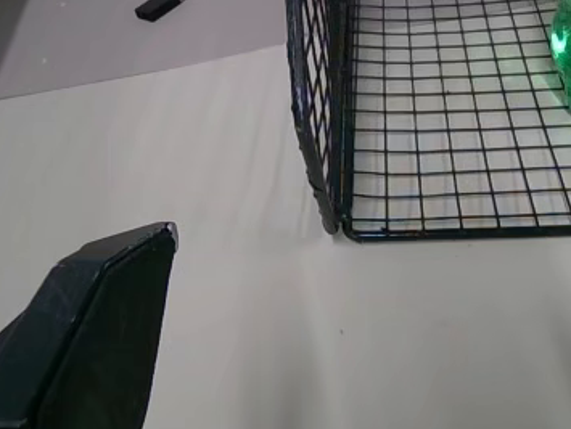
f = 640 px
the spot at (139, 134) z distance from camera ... 28.0 centimetres
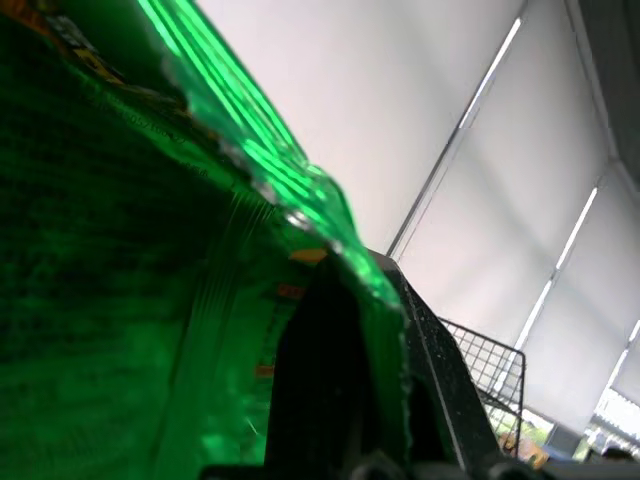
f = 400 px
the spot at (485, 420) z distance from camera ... 6.9 centimetres
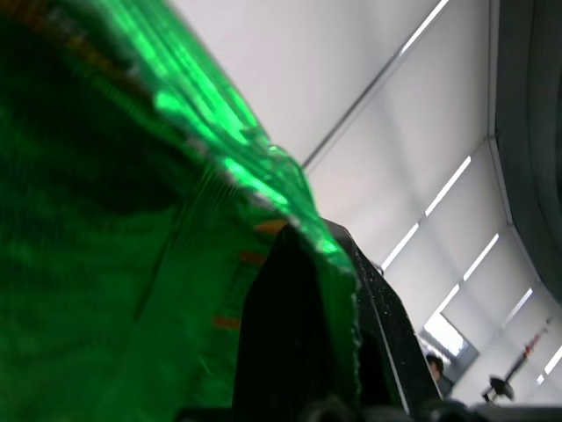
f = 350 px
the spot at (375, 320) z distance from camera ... 6.4 centimetres
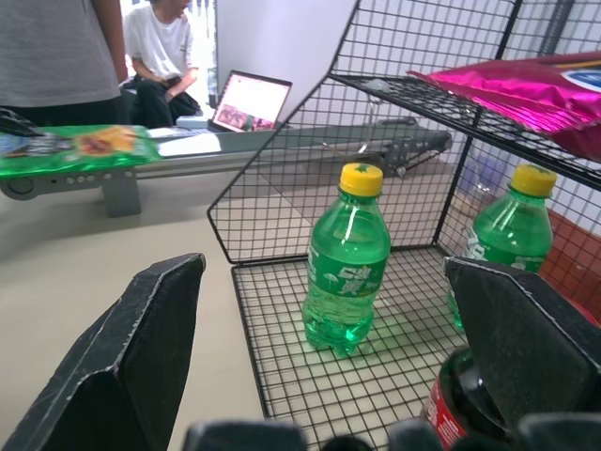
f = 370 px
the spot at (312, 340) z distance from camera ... 31.4 centimetres
